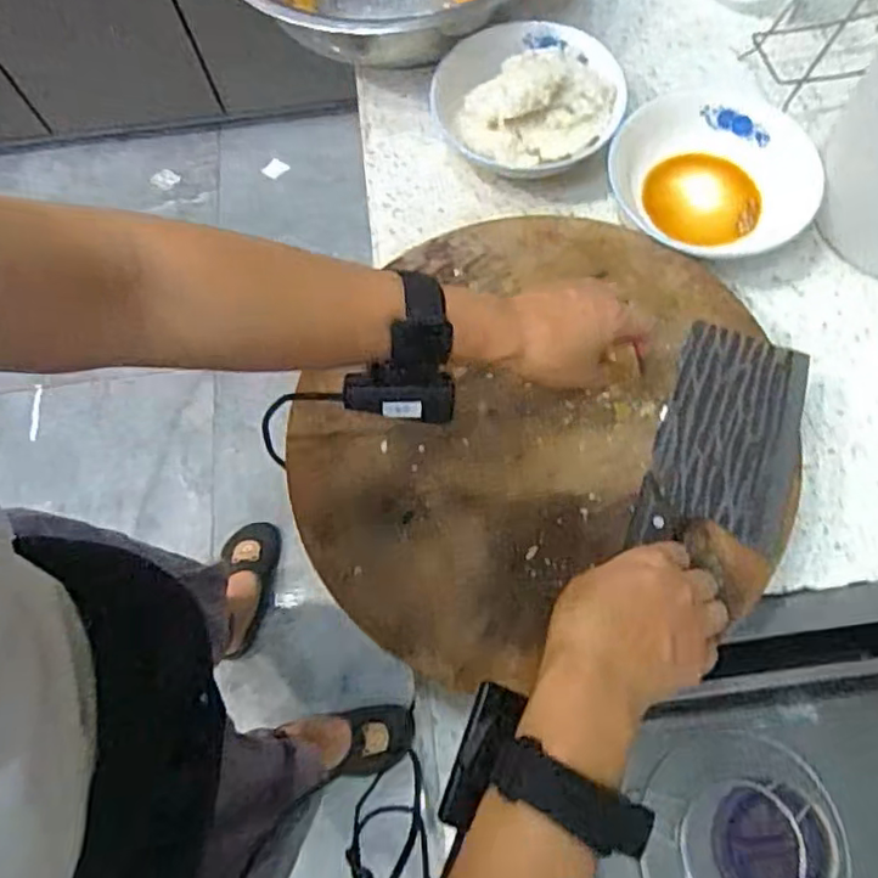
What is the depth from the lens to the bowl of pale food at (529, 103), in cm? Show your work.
Opposite edges: (429, 101), (627, 101)
True size parallel to the image plane ≈ 18.6 cm
Size in pixels = 627 − 429 = 198 px
Focal length ≈ 740 px
Distance = focal length × true size ÷ size in pixels = 740 × 18.6 ÷ 198 = 69.5 cm
